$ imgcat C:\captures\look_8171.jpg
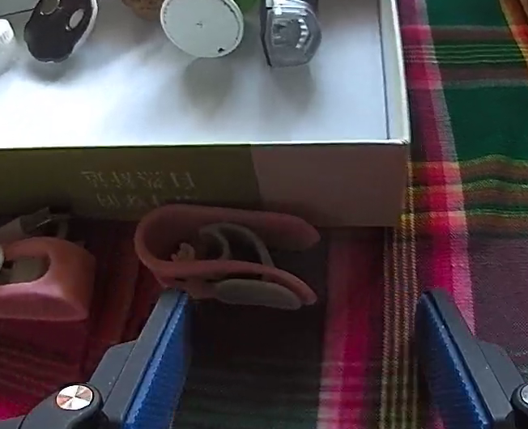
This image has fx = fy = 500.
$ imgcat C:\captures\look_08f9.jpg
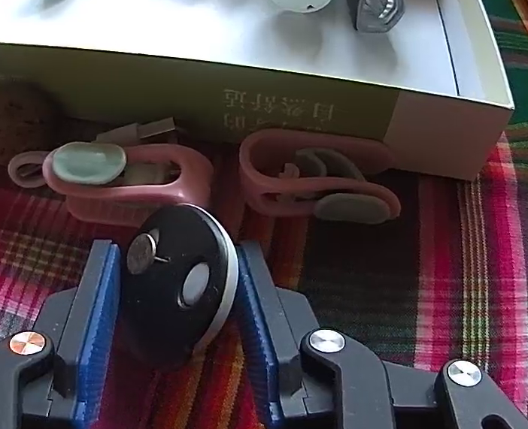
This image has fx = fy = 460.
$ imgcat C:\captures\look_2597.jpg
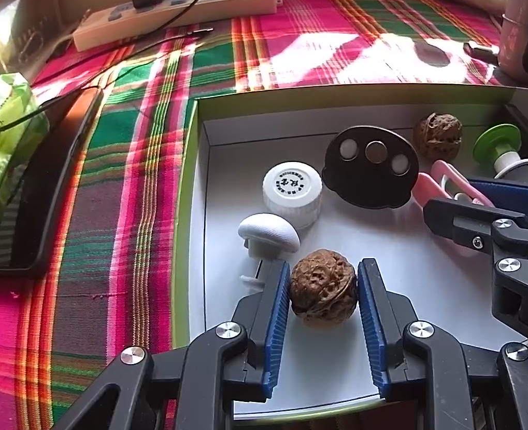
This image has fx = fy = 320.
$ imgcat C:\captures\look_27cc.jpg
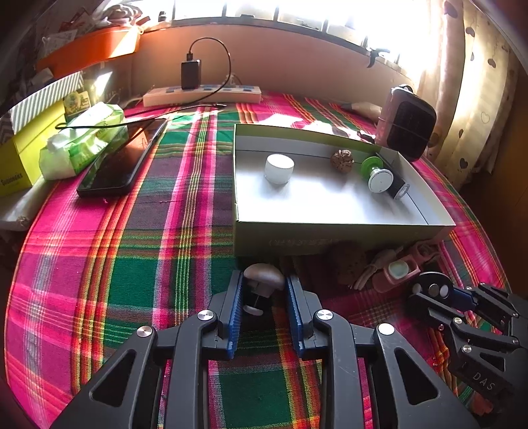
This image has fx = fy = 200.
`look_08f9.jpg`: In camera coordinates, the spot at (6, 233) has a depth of 13.4 centimetres.
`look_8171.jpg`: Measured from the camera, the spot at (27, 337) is 13.8 centimetres away.
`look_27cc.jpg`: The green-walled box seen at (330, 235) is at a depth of 12.6 centimetres.
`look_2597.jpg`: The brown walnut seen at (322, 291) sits 10.6 centimetres from the camera.
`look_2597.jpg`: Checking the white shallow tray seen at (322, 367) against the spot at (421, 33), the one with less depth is the white shallow tray seen at (322, 367).
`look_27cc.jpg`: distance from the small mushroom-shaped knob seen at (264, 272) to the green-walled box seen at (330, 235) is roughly 5.0 centimetres
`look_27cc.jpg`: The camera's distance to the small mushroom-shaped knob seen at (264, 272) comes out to 10.9 centimetres.
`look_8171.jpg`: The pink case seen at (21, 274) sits 12.9 centimetres from the camera.
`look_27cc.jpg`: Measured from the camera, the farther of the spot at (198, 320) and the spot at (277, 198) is the spot at (277, 198).
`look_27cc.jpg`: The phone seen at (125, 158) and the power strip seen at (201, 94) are 23.8 centimetres apart.
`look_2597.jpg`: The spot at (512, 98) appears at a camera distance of 15.4 centimetres.
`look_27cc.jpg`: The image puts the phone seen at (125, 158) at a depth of 18.6 centimetres.
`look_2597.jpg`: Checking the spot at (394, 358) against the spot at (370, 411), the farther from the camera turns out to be the spot at (370, 411).
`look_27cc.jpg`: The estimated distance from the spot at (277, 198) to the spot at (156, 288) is 12.2 centimetres.
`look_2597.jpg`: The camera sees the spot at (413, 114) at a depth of 16.8 centimetres.
